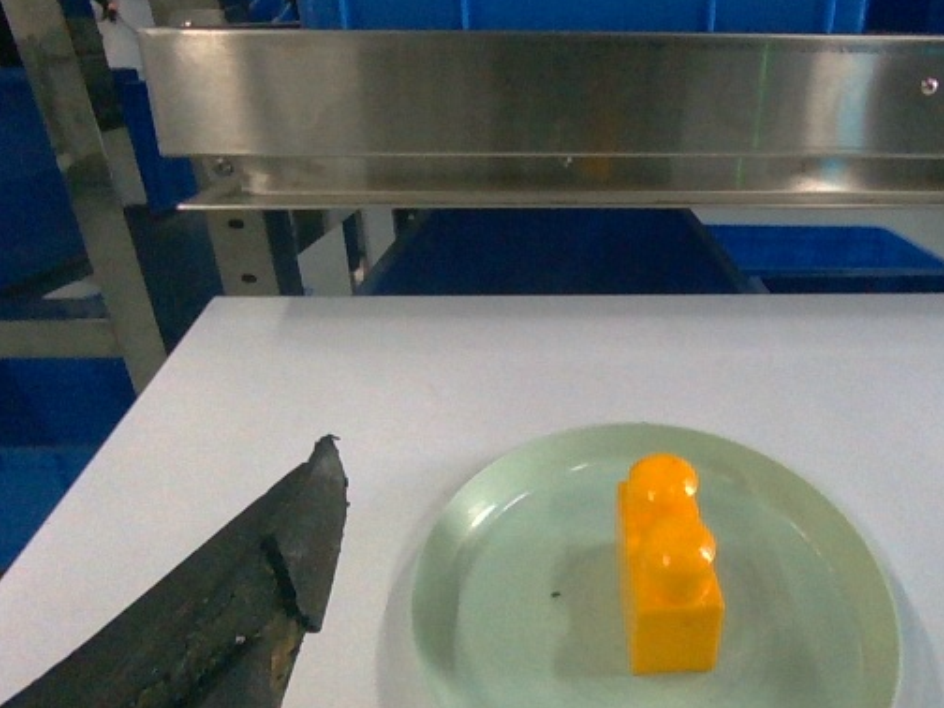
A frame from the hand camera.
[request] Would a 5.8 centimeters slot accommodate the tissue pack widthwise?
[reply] tissue pack not visible
[request] So how long's the yellow block?
[reply] 7.9 centimeters
